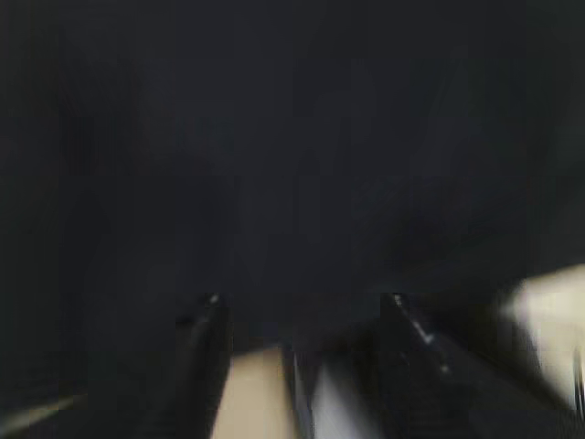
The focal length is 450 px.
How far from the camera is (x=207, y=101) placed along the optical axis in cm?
32.3

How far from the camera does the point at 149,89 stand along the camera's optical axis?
12.60 inches

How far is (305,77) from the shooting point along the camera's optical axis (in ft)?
1.075

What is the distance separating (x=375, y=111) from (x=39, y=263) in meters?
0.260

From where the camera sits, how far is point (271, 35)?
0.325 metres

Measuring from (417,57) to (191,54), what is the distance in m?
0.164

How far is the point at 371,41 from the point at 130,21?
0.172 metres

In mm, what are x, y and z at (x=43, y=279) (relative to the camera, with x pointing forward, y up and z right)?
(311, -51, -171)

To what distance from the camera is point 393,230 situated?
0.331 metres

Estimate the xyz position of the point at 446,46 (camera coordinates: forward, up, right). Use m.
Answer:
(0.334, 0.117, 0.114)

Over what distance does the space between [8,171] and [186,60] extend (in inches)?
5.72

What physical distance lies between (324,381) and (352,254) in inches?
3.65

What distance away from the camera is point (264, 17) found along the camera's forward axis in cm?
32.4

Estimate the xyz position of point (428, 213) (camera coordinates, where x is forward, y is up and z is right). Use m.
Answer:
(0.335, -0.007, 0.101)

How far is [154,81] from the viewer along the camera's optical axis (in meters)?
0.320

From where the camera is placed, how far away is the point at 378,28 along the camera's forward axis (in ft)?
1.083

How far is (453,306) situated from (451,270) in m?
0.027

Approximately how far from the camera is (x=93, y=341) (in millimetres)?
312
